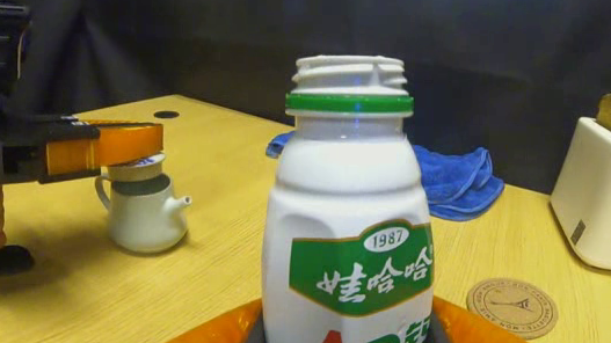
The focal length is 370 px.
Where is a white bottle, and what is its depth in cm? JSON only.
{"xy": [348, 238], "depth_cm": 8.6}
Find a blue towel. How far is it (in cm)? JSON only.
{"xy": [462, 185], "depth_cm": 48.6}
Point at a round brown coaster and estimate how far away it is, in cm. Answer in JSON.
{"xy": [508, 301], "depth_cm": 29.8}
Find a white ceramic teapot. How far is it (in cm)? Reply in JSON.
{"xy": [147, 212], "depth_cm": 28.5}
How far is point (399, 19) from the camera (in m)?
0.56
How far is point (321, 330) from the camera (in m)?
0.09
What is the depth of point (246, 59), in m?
0.71
